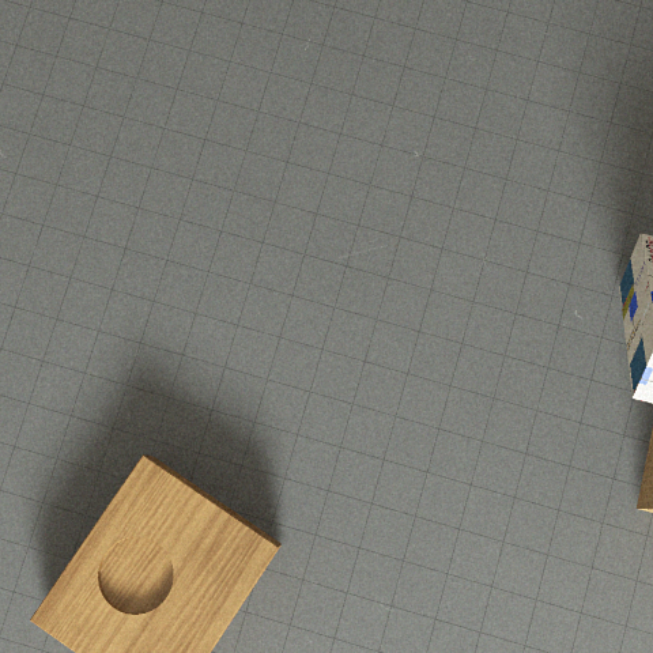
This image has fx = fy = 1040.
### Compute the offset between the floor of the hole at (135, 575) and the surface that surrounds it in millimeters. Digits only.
5

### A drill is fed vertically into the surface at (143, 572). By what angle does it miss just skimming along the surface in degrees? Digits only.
90

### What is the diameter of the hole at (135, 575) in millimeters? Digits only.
32

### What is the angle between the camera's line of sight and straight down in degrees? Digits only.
9

